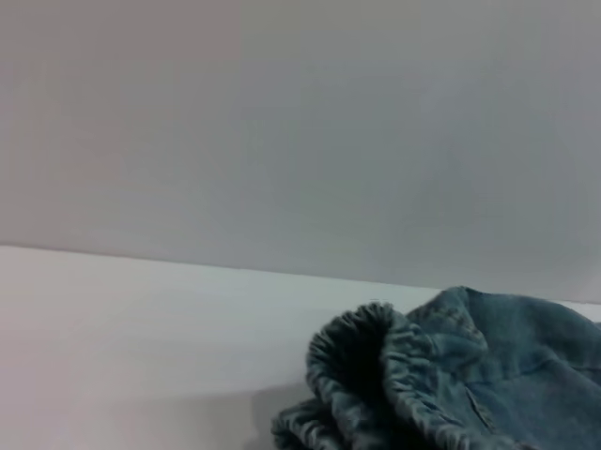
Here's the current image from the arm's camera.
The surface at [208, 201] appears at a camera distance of 15.0 in.
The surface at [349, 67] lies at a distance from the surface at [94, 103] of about 6.1 in.
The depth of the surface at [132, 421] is 10.5 in.
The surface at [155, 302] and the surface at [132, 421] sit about 3.8 in from each other.
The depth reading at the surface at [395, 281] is 19.7 in.
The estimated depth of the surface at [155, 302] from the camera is 13.8 in.
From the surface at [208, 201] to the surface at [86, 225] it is 3.0 in.
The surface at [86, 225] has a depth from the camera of 14.1 in.
